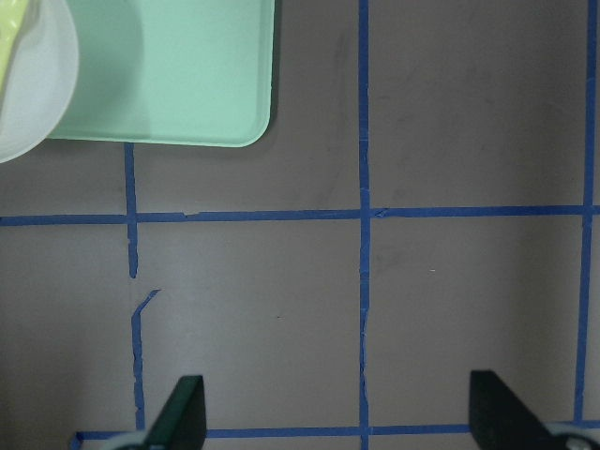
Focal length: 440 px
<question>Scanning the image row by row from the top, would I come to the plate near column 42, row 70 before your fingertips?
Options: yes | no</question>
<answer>yes</answer>
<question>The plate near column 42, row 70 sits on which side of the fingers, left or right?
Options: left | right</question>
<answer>left</answer>
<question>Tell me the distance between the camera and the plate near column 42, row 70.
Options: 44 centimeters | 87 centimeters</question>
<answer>44 centimeters</answer>
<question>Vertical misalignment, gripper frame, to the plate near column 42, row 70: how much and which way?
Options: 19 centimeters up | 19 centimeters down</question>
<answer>19 centimeters up</answer>
